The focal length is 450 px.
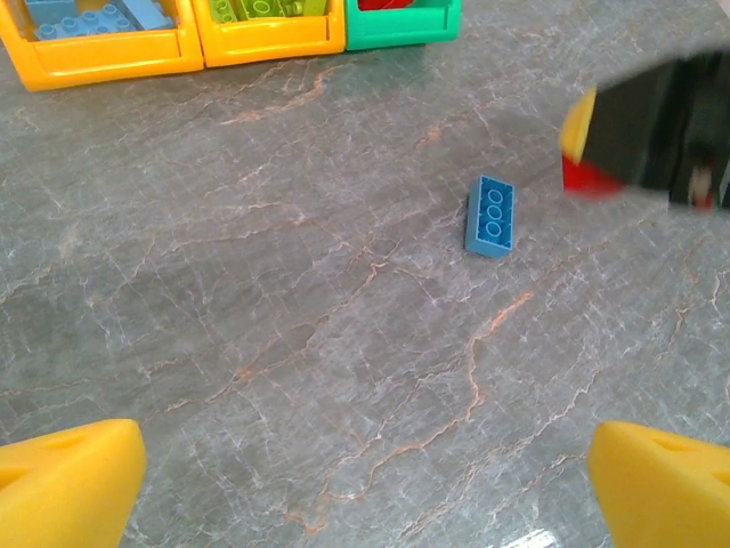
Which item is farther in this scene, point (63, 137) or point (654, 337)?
point (654, 337)

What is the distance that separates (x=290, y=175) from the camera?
1.169ft

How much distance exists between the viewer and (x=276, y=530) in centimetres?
26.2

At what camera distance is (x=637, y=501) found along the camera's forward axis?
7.9 cm

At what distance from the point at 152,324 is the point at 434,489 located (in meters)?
0.212

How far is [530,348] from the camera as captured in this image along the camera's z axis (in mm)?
352

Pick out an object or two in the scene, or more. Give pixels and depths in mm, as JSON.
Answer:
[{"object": "table", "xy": [285, 343], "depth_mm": 305}]

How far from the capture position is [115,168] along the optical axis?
1.054 feet

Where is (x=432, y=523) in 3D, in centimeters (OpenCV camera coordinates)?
(4.7, 15.9, 28.5)

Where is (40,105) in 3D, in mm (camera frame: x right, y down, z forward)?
(-233, -124, 325)

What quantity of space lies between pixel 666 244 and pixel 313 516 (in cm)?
40.8

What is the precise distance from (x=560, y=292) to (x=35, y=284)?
15.27 inches

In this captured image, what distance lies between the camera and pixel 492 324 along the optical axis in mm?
351

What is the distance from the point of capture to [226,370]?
289mm

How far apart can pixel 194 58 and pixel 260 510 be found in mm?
317

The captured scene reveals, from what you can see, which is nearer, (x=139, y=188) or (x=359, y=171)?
(x=139, y=188)

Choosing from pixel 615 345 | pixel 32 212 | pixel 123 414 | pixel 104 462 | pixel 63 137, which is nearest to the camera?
pixel 104 462

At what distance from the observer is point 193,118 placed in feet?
1.160
